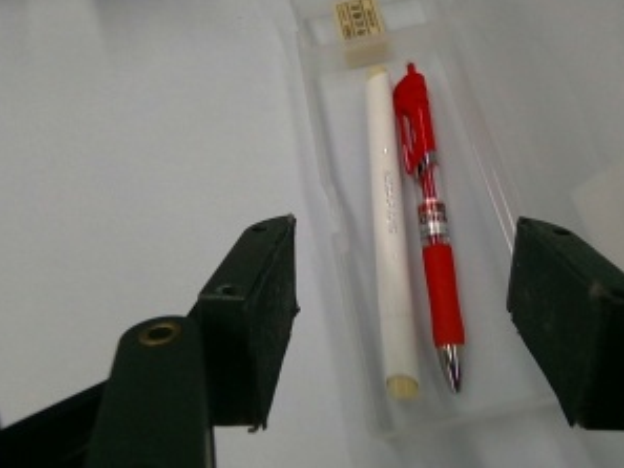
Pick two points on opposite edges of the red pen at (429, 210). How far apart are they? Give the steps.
Actual size ≈ 13.6 cm
Opposite edges: (407, 77), (459, 389)
Size in the image = √((459 − 407)² + (389 − 77)²) = 316 px
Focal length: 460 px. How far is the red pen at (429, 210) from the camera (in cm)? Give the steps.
Depth = focal length × actual size / size in the image = 460 × 13.6 / 316 = 19.8 cm
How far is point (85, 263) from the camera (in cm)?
20.3
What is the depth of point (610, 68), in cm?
21.9
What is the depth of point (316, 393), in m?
0.171
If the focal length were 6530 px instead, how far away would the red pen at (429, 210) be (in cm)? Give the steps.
Depth = focal length × actual size / size in the image = 6530 × 13.6 / 316 = 281.0 cm
